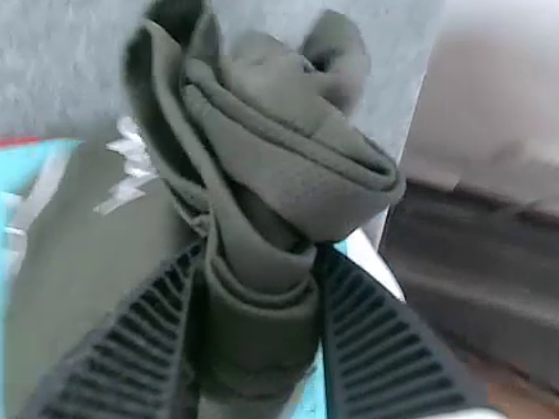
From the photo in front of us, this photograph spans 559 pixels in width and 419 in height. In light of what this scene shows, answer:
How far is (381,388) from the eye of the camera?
92 millimetres

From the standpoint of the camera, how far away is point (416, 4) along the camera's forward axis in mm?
295

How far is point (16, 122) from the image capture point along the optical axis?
28.5cm

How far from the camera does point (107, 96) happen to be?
0.943 feet

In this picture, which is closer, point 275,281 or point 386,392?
point 386,392

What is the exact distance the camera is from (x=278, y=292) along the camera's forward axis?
0.122 m

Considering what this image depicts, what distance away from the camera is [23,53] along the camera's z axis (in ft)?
0.935

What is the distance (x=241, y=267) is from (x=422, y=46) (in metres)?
0.217

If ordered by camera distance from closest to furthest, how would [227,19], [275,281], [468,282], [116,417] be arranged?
[116,417]
[275,281]
[227,19]
[468,282]

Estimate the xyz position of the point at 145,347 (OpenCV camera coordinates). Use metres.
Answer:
(-0.022, 0.023, 0.100)

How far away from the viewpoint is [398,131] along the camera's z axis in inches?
11.60

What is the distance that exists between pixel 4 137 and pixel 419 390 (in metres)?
0.254

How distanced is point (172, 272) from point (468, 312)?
98.7 cm

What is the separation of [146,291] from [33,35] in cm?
22.2

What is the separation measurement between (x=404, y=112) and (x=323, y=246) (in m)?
0.185

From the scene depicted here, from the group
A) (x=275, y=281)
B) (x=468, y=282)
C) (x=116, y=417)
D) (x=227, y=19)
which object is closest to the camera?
(x=116, y=417)

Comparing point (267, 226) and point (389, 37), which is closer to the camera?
point (267, 226)

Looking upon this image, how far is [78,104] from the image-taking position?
28.7cm

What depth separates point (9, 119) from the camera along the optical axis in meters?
0.285

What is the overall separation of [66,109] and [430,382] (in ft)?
0.804

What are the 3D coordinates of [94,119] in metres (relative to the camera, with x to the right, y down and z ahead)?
(-0.091, -0.044, 0.287)

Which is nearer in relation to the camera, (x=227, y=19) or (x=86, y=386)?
(x=86, y=386)

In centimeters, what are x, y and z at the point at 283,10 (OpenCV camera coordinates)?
(0.2, -10.1, 29.1)
